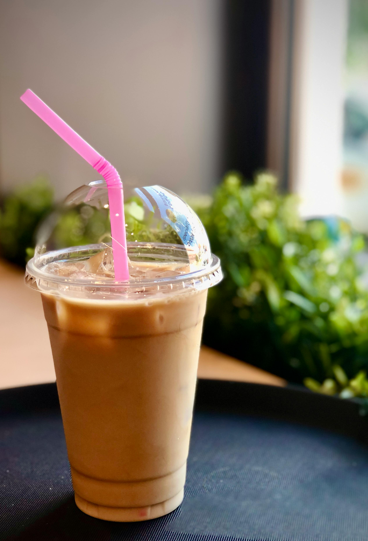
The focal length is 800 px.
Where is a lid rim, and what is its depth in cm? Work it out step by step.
Position in the image: (126, 283)
Edge pixels: (25, 274), (220, 270)
Size in the image = √((220 - 25)² + (274 - 270)²) = 195 px
True size ≈ 9.7 cm
Distance = focal length · true size / size in the image = 800 · 9.7 / 195 = 39.8 cm
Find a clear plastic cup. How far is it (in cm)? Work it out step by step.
Position in the image: (126, 346)
Edge pixels: (126, 189), (128, 519)
Size in the image = √((128 - 126)² + (519 - 189)²) = 330 px
True size ≈ 16.9 cm
Distance = focal length · true size / size in the image = 800 · 16.9 / 330 = 41.0 cm
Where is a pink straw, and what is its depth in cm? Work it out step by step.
Position in the image: (101, 170)
Edge pixels: (28, 88), (127, 278)
Size in the image = √((127 - 28)² + (278 - 88)²) = 214 px
True size ≈ 10.6 cm
Distance = focal length · true size / size in the image = 800 · 10.6 / 214 = 39.6 cm
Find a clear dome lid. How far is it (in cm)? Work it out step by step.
Position in the image: (147, 243)
Edge pixels: (35, 246), (209, 243)
Size in the image = √((209 - 35)² + (246 - 243)²) = 174 px
True size ≈ 9.2 cm
Distance = focal length · true size / size in the image = 800 · 9.2 / 174 = 42.3 cm
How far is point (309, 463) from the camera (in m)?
0.485
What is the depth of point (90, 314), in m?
0.390
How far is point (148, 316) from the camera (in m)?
0.389
